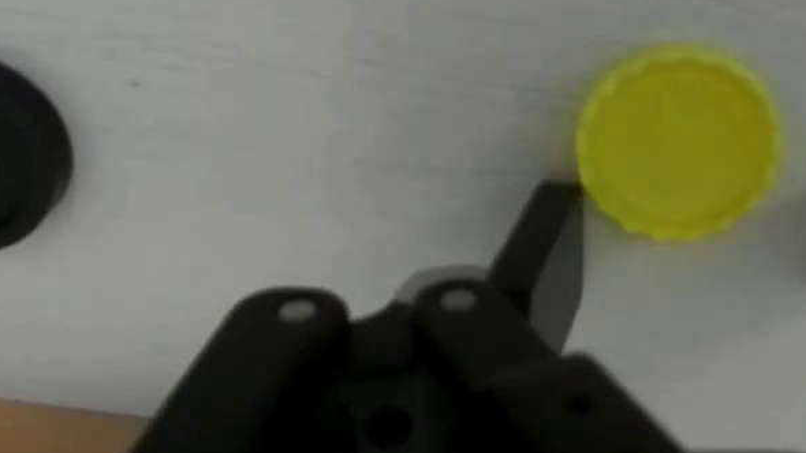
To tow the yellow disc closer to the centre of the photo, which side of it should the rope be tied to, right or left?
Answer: left
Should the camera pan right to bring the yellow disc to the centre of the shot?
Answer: yes
